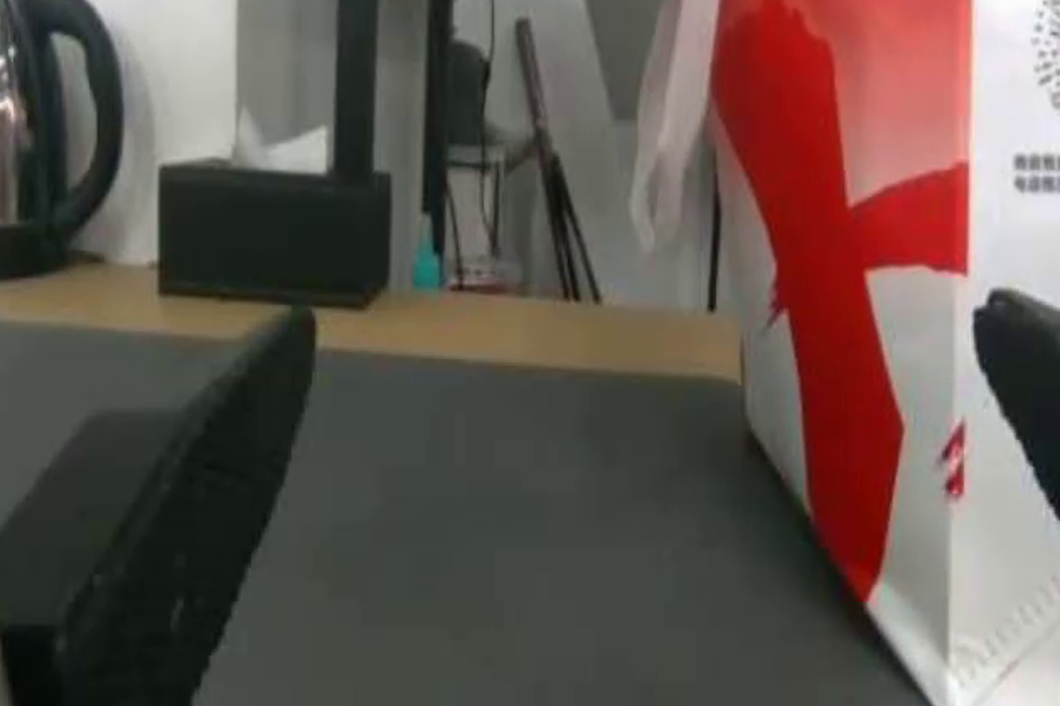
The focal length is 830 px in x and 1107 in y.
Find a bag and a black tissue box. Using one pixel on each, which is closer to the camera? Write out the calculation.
Bag: pixel (1022, 12), depth ~ 29.7 cm
Black tissue box: pixel (256, 235), depth ~ 79.0 cm
Comparison: 29.7 < 79.0
Answer: bag
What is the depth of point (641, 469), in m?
0.51
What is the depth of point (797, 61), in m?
0.34
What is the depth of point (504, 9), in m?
3.08
